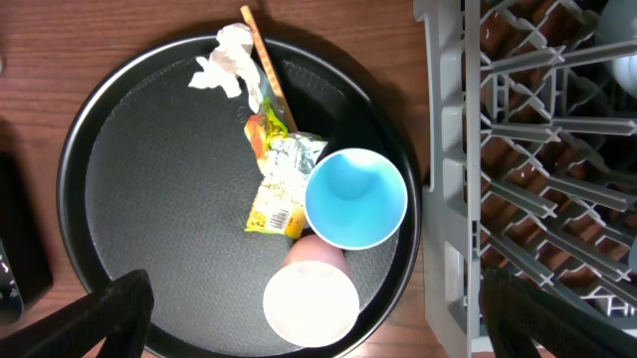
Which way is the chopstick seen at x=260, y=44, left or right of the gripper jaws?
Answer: left
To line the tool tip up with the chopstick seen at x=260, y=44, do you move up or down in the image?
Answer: up
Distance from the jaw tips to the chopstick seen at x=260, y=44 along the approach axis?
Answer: about 8.8 in
